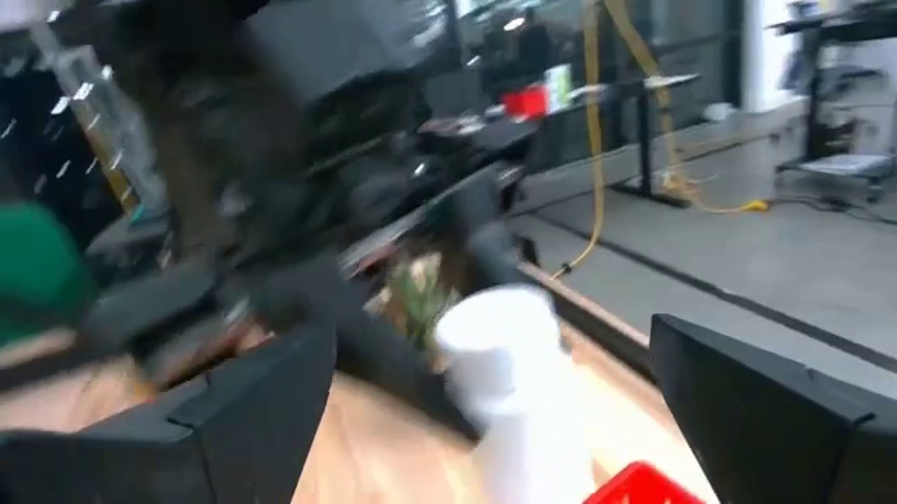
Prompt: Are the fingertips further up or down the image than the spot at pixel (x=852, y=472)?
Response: up

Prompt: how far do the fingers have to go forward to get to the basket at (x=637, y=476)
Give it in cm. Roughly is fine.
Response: 9 cm

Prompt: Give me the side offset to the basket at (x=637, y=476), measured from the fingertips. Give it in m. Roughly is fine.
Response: 0.09 m right

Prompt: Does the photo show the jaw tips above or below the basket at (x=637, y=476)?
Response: above

